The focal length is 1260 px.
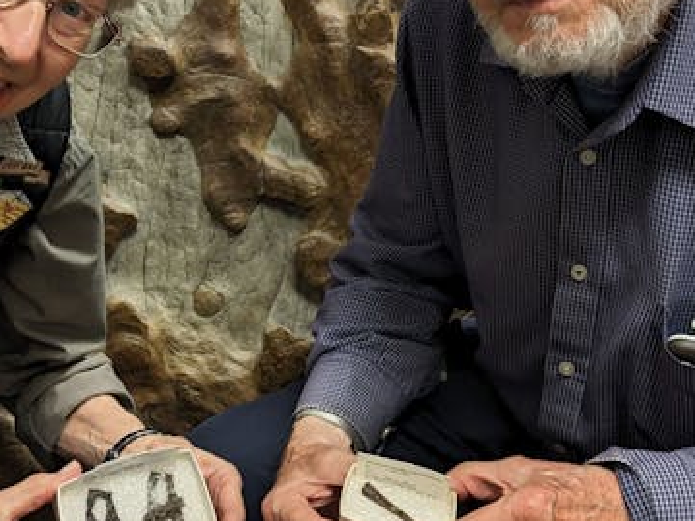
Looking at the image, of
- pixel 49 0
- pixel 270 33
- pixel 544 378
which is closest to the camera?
pixel 49 0

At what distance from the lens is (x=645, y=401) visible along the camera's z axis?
1450mm

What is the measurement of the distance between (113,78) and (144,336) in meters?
0.47

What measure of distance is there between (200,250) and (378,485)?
919 millimetres

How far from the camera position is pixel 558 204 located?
144 cm

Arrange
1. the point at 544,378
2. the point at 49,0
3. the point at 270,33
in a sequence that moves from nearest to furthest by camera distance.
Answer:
the point at 49,0 → the point at 544,378 → the point at 270,33

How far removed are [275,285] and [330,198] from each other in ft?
0.65

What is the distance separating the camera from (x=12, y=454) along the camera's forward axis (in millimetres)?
2317

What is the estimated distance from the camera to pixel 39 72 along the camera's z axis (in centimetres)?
131

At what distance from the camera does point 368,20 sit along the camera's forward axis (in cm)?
208

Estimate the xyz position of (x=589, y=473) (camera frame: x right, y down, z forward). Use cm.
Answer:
(25, 22, 137)

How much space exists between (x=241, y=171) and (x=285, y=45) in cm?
23

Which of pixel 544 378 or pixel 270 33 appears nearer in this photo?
pixel 544 378

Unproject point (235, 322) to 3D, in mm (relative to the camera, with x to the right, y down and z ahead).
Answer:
(-205, 112, 2299)

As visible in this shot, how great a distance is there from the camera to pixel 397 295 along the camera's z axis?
1.65 metres

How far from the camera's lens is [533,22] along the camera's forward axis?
1.30 m

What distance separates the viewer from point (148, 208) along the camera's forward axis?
2231 mm

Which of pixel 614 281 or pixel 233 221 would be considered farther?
pixel 233 221

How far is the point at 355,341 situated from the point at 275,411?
0.13 metres

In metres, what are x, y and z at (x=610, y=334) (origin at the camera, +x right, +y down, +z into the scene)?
(0.29, 0.08, 1.43)

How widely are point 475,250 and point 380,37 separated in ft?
2.18

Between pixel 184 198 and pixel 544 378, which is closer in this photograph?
pixel 544 378

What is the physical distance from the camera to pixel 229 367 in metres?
2.31
